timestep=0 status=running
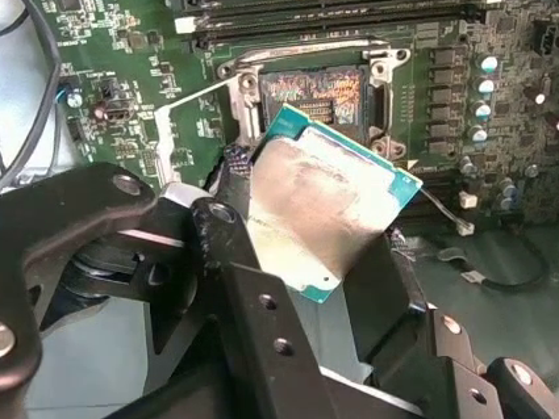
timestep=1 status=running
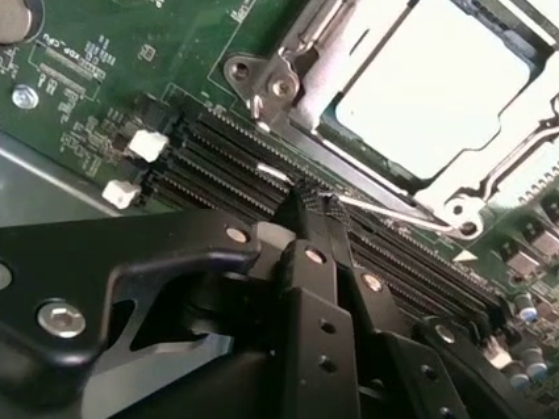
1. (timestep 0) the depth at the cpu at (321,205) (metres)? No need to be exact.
0.14
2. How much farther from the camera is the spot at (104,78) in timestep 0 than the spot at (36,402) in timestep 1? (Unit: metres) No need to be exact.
0.22
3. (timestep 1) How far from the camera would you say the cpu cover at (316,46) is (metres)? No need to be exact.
0.15
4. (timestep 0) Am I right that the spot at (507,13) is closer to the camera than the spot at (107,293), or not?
no
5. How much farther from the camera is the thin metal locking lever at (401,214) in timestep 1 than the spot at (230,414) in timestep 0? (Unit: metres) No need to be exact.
0.11
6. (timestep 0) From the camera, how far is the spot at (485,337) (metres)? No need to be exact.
0.27
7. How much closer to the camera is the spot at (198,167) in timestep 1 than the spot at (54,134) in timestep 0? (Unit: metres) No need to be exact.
0.15
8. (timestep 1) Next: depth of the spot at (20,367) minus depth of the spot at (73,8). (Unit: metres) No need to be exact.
-0.09
